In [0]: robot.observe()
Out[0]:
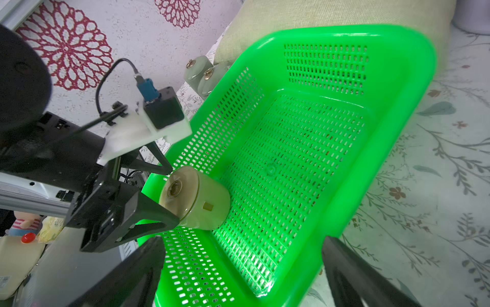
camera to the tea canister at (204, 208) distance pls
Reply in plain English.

The distance from the camera to the tea canister at (204, 208) is 24.6 cm.

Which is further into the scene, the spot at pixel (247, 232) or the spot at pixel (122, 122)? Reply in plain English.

Of the two, the spot at pixel (247, 232) and the spot at pixel (122, 122), the farther is the spot at pixel (247, 232).

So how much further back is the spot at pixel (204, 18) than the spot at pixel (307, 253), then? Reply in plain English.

Compared with the spot at pixel (307, 253), the spot at pixel (204, 18) is farther from the lens by 53.6 cm.

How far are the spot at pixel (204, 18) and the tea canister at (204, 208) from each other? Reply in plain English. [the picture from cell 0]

Going straight from the spot at pixel (204, 18) to the tea canister at (204, 208) covers 71.8 cm.

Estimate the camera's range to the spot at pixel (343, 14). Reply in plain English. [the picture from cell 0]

Along the camera's viewing axis, the spot at pixel (343, 14) is 23.0 cm out.

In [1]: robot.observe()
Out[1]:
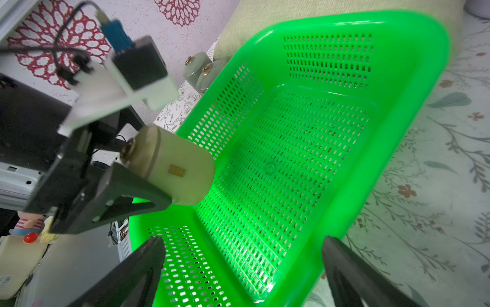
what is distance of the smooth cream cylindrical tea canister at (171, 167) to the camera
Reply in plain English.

The estimated depth of the smooth cream cylindrical tea canister at (171, 167) from the camera is 18.0 cm.

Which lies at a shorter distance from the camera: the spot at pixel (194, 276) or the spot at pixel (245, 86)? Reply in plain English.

Comparing the spot at pixel (194, 276) with the spot at pixel (245, 86), the nearer to the camera is the spot at pixel (194, 276).

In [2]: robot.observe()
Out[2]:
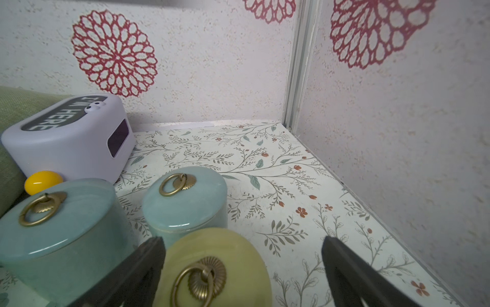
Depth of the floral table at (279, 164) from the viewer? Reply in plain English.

The picture puts the floral table at (279, 164) at a depth of 35.6 cm.

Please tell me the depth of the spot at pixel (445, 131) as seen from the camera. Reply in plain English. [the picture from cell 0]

The distance between the camera and the spot at pixel (445, 131) comes out to 20.2 cm.

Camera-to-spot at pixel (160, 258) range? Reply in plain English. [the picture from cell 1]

The spot at pixel (160, 258) appears at a camera distance of 9.3 cm.

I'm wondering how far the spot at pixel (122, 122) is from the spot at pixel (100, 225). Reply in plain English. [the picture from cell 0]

The vector from the spot at pixel (100, 225) to the spot at pixel (122, 122) has a length of 9.8 cm.

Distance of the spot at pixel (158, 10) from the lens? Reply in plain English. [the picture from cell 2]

The camera sees the spot at pixel (158, 10) at a depth of 38.7 cm.

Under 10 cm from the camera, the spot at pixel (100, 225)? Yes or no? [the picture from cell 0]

No

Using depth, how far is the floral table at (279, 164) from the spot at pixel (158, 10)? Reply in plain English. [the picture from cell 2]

The floral table at (279, 164) and the spot at pixel (158, 10) are 42.0 cm apart.

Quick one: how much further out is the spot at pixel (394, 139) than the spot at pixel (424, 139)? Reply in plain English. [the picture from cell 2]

Seen from the camera, the spot at pixel (394, 139) lies further off than the spot at pixel (424, 139) by about 3.9 cm.

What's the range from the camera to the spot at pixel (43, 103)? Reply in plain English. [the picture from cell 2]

Along the camera's viewing axis, the spot at pixel (43, 103) is 30.0 cm out.

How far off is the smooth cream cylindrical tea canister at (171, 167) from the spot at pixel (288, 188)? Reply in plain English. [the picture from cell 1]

The Euclidean distance from the spot at pixel (288, 188) to the smooth cream cylindrical tea canister at (171, 167) measures 16.2 cm.

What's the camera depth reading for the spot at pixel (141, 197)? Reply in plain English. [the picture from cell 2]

As far as I can tell, the spot at pixel (141, 197) is 27.6 cm from the camera.

